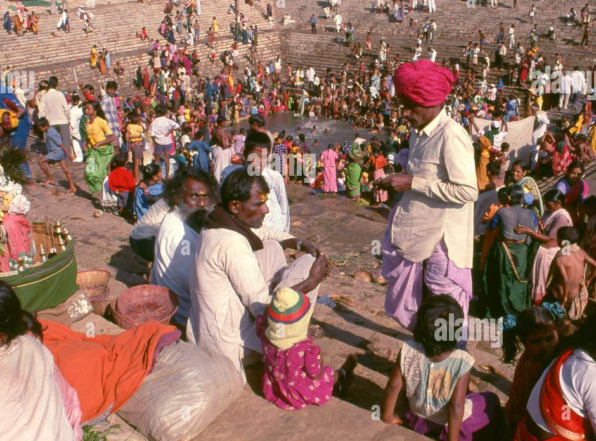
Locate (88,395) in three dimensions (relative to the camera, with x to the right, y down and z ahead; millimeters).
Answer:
(-1074, 896, 3153)

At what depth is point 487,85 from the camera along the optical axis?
2017cm

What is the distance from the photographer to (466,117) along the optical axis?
14.6 meters

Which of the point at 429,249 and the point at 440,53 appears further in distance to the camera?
the point at 440,53

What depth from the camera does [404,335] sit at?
15.6 feet

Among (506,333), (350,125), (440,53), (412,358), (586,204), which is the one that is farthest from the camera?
(440,53)

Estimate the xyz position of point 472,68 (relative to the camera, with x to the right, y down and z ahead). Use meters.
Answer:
(6.16, -5.39, 21.67)

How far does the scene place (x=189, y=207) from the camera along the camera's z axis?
451 centimetres

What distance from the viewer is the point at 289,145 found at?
44.5ft

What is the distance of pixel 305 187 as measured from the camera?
12.3 meters

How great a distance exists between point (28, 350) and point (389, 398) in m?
1.74

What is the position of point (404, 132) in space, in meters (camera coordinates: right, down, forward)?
(2.51, -2.06, 14.41)

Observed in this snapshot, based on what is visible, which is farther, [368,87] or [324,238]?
[368,87]

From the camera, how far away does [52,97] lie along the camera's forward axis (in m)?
9.69

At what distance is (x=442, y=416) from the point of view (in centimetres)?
309

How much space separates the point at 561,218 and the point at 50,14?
24.2m

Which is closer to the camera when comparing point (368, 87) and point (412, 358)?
point (412, 358)

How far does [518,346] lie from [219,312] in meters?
2.24

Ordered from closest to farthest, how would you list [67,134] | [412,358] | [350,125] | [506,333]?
[412,358]
[506,333]
[67,134]
[350,125]

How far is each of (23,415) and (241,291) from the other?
51.6 inches

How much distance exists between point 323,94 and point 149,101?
25.3 ft

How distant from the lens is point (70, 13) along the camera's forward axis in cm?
2534

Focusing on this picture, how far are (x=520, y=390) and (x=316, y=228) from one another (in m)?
4.99
